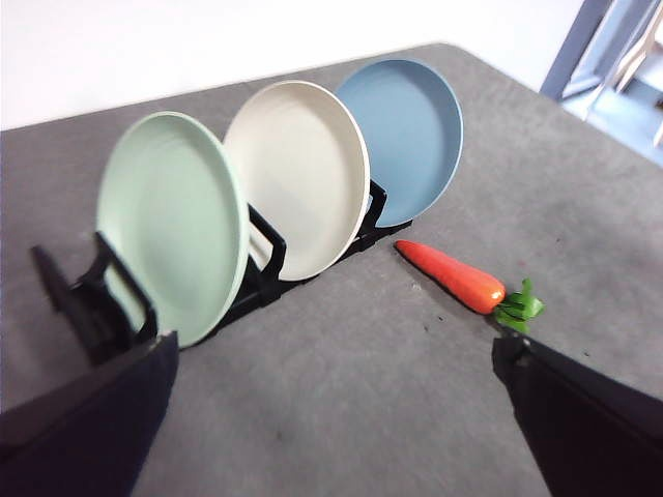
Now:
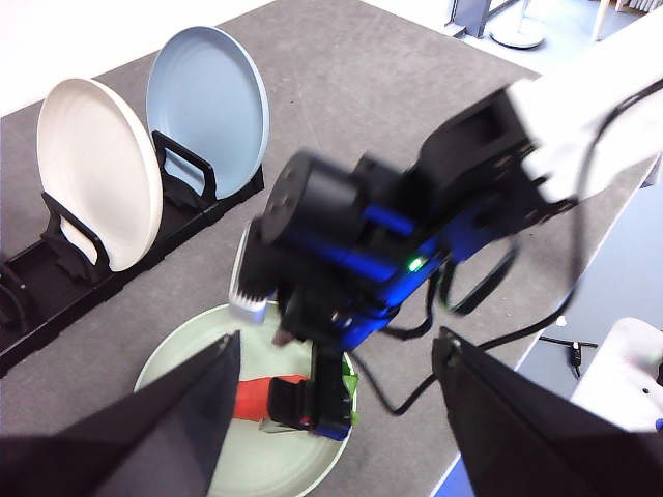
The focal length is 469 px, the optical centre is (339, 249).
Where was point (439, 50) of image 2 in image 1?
[571, 127]
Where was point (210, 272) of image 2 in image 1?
[363, 299]
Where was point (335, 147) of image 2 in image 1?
[477, 199]
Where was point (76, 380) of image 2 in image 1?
[231, 383]
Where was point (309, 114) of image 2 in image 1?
hidden
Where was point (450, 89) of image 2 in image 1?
[584, 166]
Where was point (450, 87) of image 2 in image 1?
[584, 164]
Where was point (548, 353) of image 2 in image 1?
hidden
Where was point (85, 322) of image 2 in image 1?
[239, 324]
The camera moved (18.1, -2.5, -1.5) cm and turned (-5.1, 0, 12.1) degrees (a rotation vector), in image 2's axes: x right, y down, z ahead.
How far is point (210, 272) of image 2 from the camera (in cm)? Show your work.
In image 1: (363, 299)
Lens distortion: small
Without the rotation = (363, 299) rotated by (5.1, 0, -12.1) degrees = (368, 251)
Parallax in x = 368 − 210 = 158 px
Pixels from centre = 368 − 339 = 29 px
Depth = (focal length × move right − pixels from centre × move ahead) ÷ parallax = (469 × 18.1 − 29 × (-1.5)) ÷ 158 = (8488.9 − (-43.5)) ÷ 158 = 8532.4 ÷ 158 = 54.0 cm
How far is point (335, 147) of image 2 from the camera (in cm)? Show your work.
In image 1: (477, 199)
Lens distortion: small
Without the rotation = (477, 199) rotated by (5.1, 0, -12.1) degrees = (461, 128)
Parallax in x = 461 − 335 = 126 px
Pixels from centre = 461 − 339 = 122 px
Depth = (focal length × move right − pixels from centre × move ahead) ÷ parallax = (469 × 18.1 − 122 × (-1.5)) ÷ 126 = (8488.9 − (-183)) ÷ 126 = 8671.9 ÷ 126 = 68.8 cm
